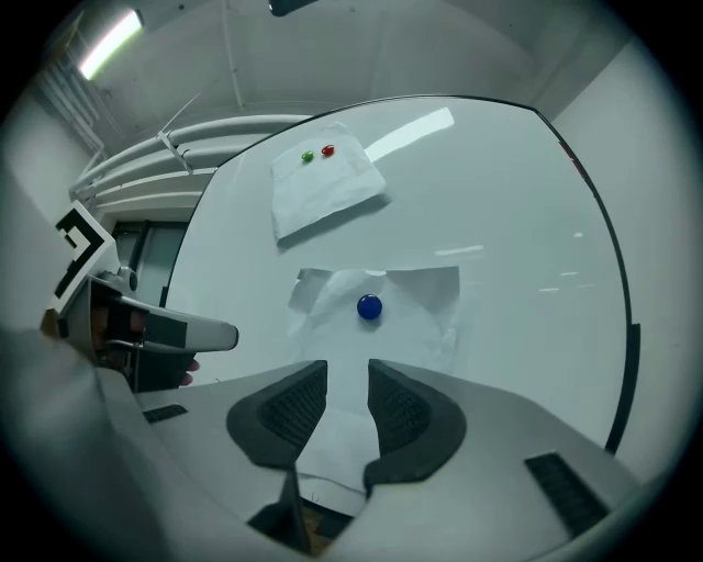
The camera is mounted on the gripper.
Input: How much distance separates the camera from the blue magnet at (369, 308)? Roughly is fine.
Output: around 19 centimeters
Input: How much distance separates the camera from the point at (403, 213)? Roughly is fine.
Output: around 22 centimeters
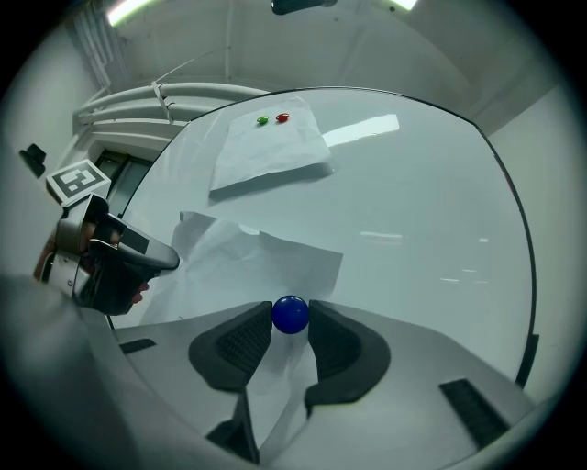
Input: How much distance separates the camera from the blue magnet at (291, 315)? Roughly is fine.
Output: around 10 centimeters
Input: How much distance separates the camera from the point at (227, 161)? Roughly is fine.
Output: around 23 centimeters
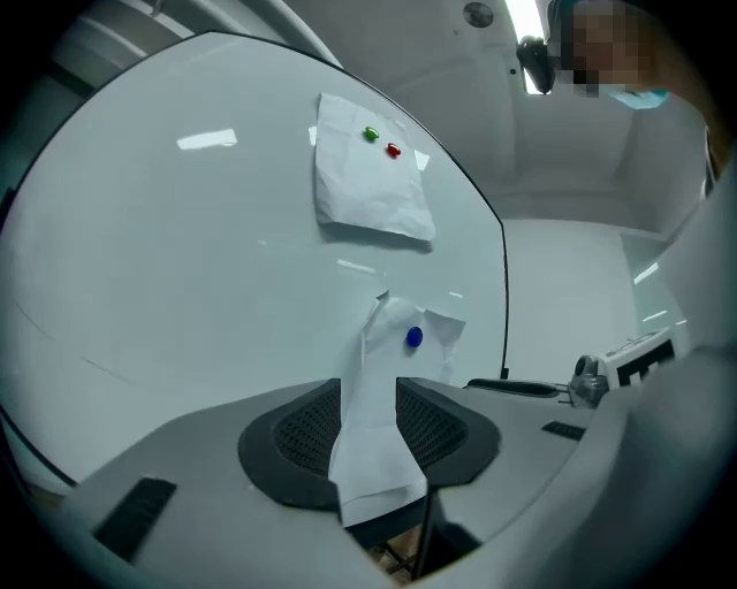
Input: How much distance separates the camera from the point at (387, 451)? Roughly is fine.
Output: around 20 centimeters
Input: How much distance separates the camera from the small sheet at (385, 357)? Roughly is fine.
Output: around 21 centimeters
